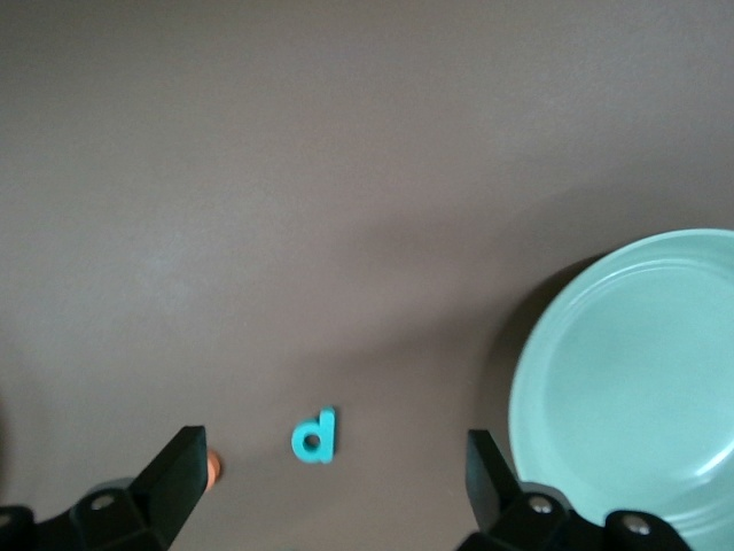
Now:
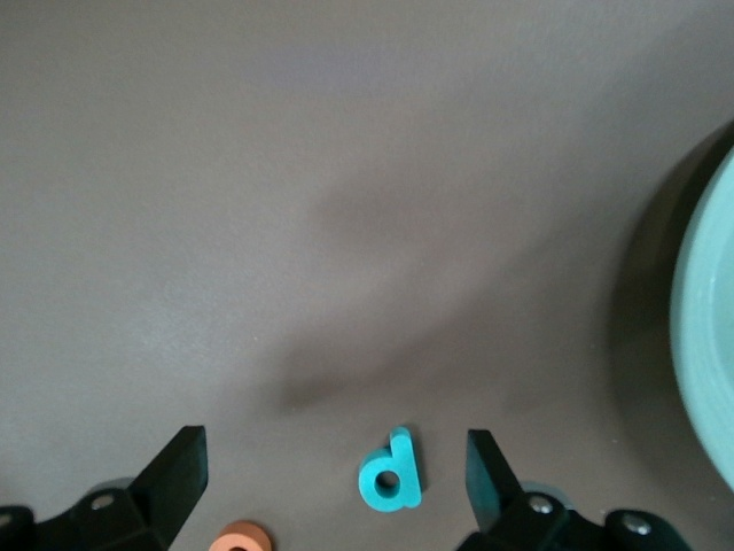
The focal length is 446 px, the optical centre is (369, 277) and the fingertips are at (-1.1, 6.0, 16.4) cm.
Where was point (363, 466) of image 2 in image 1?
[297, 427]
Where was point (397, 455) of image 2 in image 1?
[322, 424]
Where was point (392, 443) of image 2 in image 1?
[321, 416]
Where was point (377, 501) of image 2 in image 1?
[302, 453]
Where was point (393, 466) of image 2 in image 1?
[318, 432]
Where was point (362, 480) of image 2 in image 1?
[295, 437]
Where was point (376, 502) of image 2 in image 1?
[301, 453]
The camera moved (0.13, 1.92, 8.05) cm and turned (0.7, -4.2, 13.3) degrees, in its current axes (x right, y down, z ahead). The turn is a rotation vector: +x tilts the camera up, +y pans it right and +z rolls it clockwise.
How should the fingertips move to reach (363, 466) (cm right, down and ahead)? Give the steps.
In image 1: (297, 427)
Lens distortion: small
Corrected for the turn = (297, 427) rotated by (-0.7, 4.2, -13.3) degrees = (367, 441)
Shift in y = 441 - 466 = -25 px
Pixels from centre = 441 - 277 = 164 px
Depth = (focal length · move down - pixels from centre · move ahead) / shift = (446 · 1.92 - 164 · 8.05) / (-25) = (856.32 - 1320.2) / (-25) = -463.88 / (-25) = 18.6 cm
Right of the camera = (x - centre x) · depth / focal length = (363 - 369) · 18.6 / 446 = -0.3 cm
Down from the camera = (y - centre y) · depth / focal length = (466 - 277) · 18.6 / 446 = 7.9 cm
Offset = (right, down, depth) - fingertips = (-0.3, 7.9, 18.6) - (-1.1, 6.0, 16.4) = (0.8, 1.9, 2.2) cm
Between the fingers? no
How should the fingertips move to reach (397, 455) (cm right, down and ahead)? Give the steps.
In image 1: (322, 424)
Lens distortion: small
Corrected for the turn = (322, 424) rotated by (-0.7, 4.2, -13.3) degrees = (390, 433)
Shift in y = 433 - 455 = -22 px
Pixels from centre = 433 - 277 = 156 px
Depth = (focal length · move down - pixels from centre · move ahead) / shift = (446 · 1.92 - 156 · 8.05) / (-22) = (856.32 - 1255.8) / (-22) = -399.48 / (-22) = 18.2 cm
Right of the camera = (x - centre x) · depth / focal length = (397 - 369) · 18.2 / 446 = 1.1 cm
Down from the camera = (y - centre y) · depth / focal length = (455 - 277) · 18.2 / 446 = 7.3 cm
Offset = (right, down, depth) - fingertips = (1.1, 7.3, 18.2) - (-1.1, 6.0, 16.4) = (2.2, 1.3, 1.8) cm
Between the fingers? no
